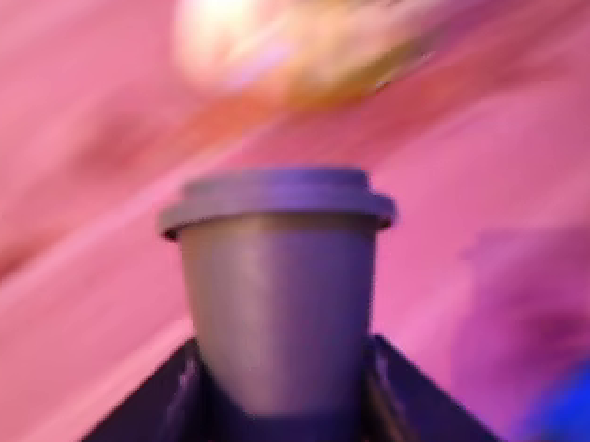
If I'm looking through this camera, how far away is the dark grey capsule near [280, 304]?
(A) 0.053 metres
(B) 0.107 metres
B
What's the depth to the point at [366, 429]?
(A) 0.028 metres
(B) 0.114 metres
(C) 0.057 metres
B
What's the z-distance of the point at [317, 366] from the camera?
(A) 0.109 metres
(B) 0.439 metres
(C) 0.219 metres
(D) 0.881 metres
A
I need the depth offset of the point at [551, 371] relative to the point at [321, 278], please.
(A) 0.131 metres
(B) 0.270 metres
A
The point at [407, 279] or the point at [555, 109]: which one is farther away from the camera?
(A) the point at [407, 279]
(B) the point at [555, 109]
B
